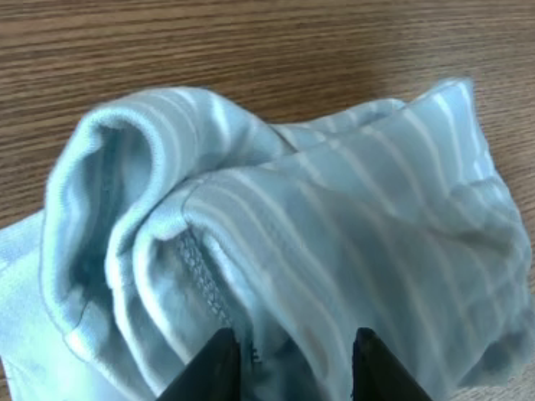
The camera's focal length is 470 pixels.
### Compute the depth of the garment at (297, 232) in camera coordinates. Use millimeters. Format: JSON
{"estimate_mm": 111}

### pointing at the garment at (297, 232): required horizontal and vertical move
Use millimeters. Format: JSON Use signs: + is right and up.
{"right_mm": 0, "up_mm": 14}

